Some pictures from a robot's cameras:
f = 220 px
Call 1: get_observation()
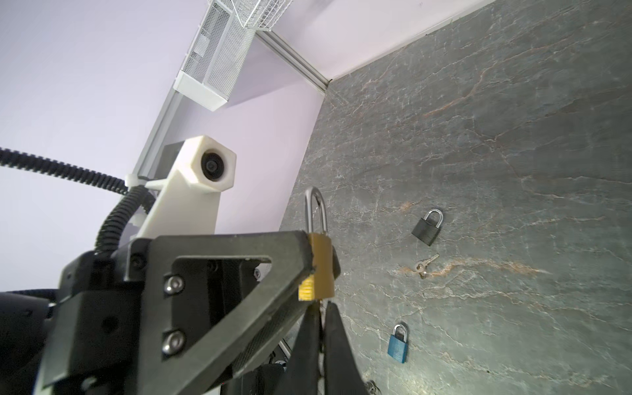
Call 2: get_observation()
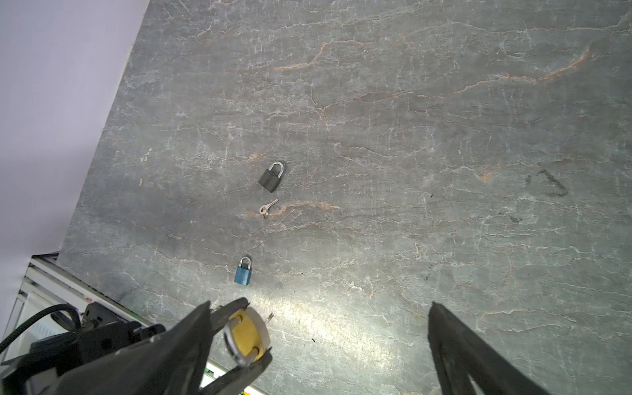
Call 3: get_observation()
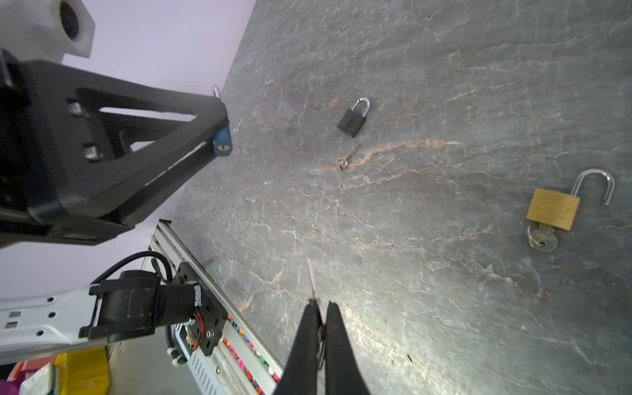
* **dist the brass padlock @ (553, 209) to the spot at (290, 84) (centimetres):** 40.1
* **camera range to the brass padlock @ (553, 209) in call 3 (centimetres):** 16.6
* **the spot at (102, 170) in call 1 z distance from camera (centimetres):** 51.0
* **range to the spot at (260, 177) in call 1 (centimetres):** 70.9
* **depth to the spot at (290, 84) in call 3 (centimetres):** 42.4
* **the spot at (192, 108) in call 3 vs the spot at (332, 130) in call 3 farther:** spot at (332, 130) in call 3
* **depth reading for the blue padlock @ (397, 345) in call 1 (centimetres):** 31.5
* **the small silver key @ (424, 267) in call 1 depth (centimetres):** 32.6
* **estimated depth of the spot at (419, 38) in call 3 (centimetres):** 28.3
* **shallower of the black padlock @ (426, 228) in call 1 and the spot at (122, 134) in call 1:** black padlock @ (426, 228) in call 1
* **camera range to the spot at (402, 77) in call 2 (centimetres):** 37.5
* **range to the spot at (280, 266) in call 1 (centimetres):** 8.7
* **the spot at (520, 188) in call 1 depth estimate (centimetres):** 27.3
